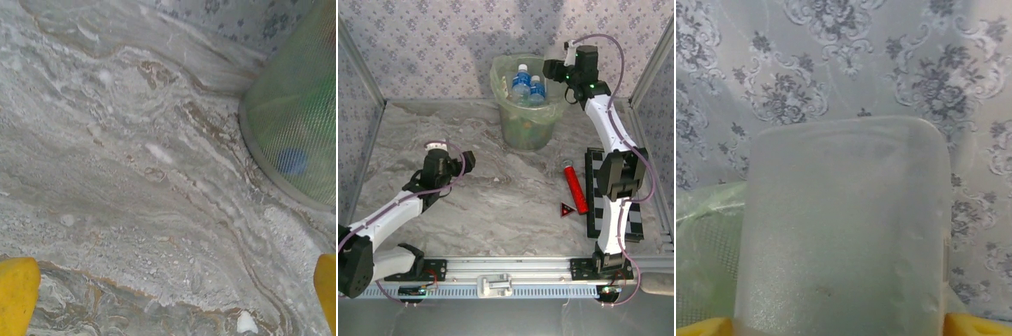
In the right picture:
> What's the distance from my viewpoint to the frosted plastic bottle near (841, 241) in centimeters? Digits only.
9.0
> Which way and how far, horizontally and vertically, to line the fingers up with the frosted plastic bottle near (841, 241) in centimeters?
right by 0.1, then up by 2.5
